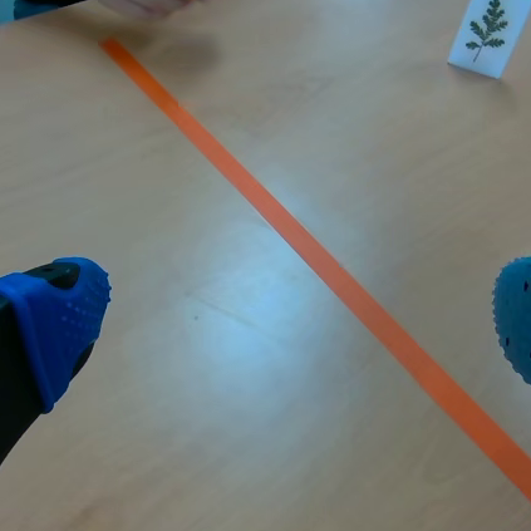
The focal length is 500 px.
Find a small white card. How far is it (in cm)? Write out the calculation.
Pixel: (493, 24)
Endpoints: (465, 13), (520, 35)
Span in pixels = √((520 - 465)² + (35 - 13)²) = 59 px
Actual span ≈ 5.8 cm
Distance = focal length × actual span / span in pixels = 500 × 5.8 / 59 = 49.2 cm
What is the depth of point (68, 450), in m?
0.286
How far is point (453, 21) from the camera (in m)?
0.591
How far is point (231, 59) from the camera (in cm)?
52.4
